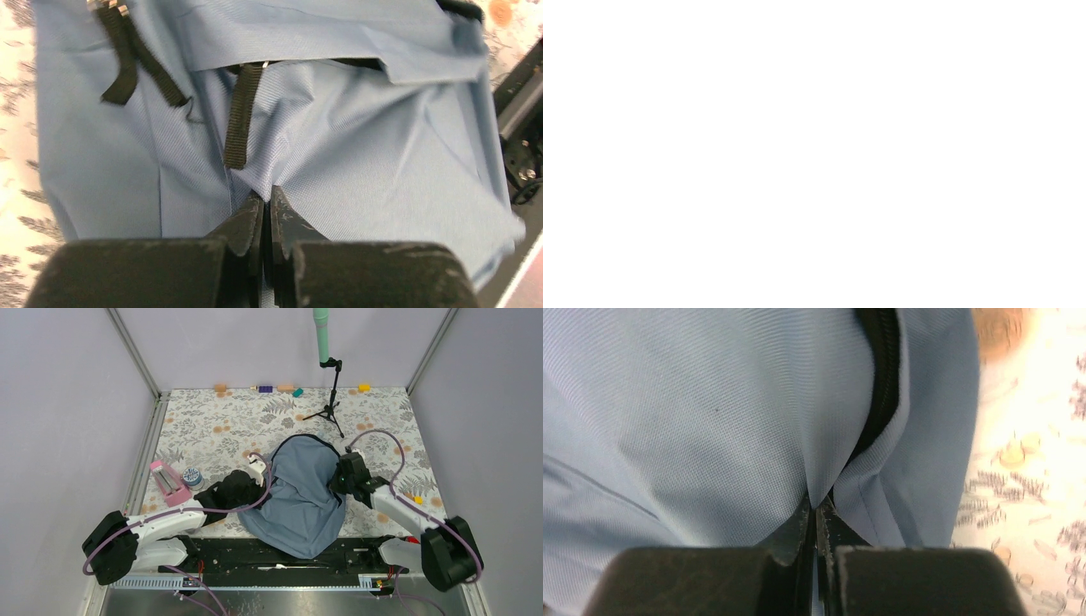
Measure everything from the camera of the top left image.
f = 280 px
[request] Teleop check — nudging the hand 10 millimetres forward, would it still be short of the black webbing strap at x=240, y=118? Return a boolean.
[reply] true
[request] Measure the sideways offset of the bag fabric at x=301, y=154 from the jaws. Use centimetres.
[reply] 1.8 centimetres to the right
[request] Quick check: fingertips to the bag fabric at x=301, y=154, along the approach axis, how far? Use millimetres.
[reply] roughly 21 millimetres
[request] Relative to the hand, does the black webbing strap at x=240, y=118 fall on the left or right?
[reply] left
